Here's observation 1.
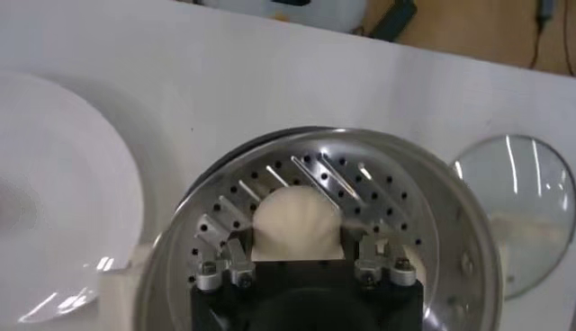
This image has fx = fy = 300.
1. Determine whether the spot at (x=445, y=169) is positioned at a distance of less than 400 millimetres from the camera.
Yes.
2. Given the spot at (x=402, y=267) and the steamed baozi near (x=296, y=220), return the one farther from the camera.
The steamed baozi near (x=296, y=220).
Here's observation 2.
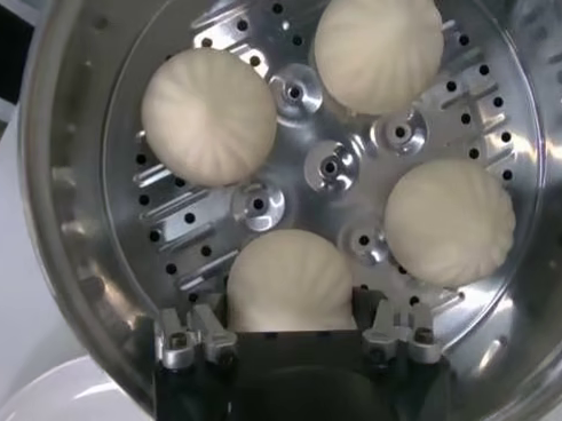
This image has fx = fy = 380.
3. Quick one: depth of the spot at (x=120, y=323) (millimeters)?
212 millimetres.
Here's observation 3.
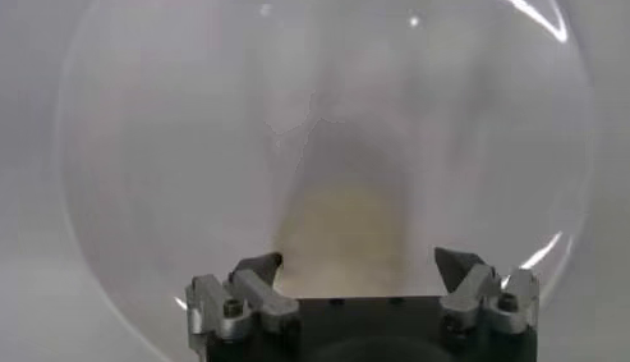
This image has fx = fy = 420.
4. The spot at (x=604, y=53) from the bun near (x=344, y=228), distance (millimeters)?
213 millimetres.
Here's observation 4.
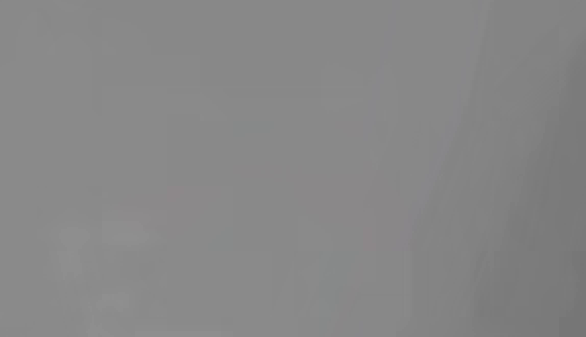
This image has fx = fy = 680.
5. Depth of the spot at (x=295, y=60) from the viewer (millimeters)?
535 millimetres.
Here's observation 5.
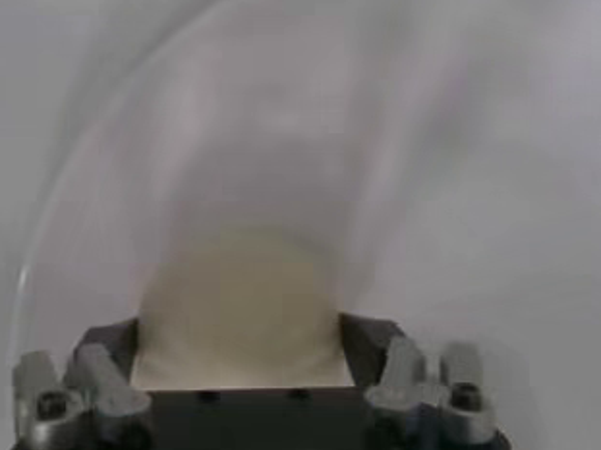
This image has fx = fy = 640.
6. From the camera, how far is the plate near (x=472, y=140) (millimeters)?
258 millimetres.
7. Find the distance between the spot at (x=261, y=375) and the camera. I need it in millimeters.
233 millimetres.
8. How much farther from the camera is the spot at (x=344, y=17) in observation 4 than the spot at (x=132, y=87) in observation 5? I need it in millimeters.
320 millimetres.
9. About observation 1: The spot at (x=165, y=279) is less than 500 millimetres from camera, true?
Yes.
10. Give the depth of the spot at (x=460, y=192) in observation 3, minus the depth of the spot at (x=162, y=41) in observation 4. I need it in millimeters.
-255 millimetres.
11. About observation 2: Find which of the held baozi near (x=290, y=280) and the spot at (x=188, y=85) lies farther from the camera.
The held baozi near (x=290, y=280).
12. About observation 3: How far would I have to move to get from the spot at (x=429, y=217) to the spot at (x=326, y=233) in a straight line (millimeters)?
67 millimetres.
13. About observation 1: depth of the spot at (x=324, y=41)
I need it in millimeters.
406 millimetres.
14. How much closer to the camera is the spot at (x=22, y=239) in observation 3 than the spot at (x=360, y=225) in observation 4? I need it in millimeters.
261 millimetres.
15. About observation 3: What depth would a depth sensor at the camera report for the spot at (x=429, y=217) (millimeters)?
267 millimetres.
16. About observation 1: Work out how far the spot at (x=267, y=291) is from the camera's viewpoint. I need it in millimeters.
140 millimetres.
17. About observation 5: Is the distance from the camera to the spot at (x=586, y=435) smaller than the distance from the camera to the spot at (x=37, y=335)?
No.
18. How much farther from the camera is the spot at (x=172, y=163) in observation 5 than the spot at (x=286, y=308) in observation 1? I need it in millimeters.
110 millimetres.
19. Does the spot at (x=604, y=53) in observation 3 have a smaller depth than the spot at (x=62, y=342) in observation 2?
Yes.
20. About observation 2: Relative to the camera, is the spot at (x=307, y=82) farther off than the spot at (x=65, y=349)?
No.
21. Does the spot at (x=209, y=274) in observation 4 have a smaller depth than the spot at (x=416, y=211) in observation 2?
No.
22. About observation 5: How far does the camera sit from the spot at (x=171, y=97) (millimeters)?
228 millimetres.
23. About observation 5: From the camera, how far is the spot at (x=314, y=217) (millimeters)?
253 millimetres.
